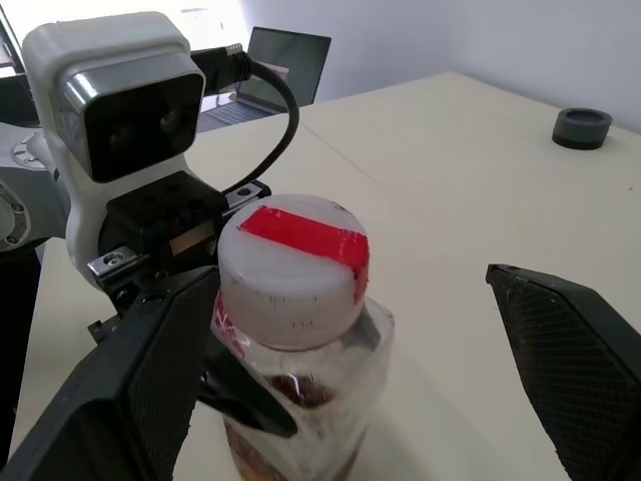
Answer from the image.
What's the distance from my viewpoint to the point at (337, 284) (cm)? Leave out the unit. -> 9.9
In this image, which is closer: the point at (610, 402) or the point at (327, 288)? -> point at (610, 402)
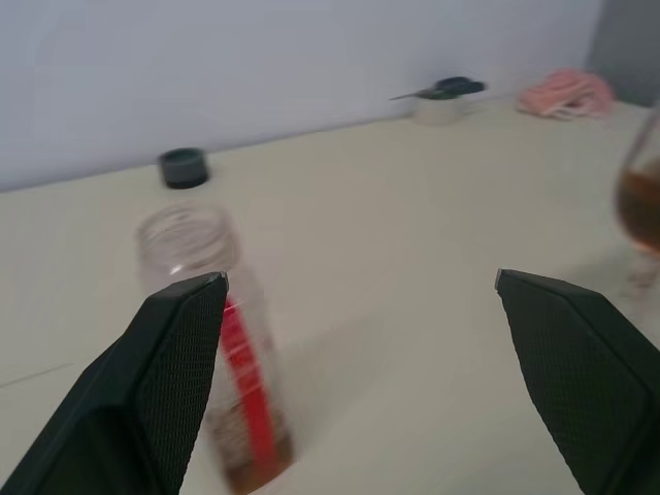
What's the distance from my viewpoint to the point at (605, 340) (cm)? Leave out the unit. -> 6.5
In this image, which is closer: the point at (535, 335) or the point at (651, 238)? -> point at (535, 335)
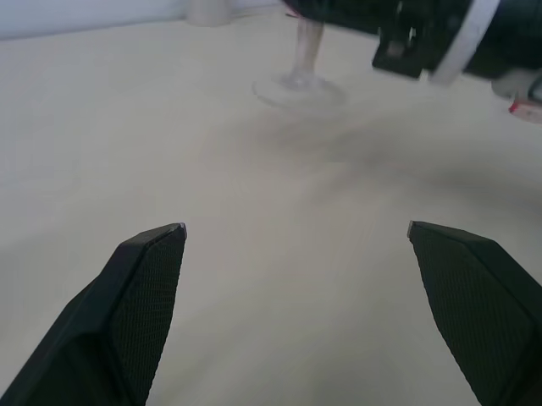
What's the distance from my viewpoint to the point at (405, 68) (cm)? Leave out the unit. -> 17.8
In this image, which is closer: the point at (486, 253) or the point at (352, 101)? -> point at (486, 253)
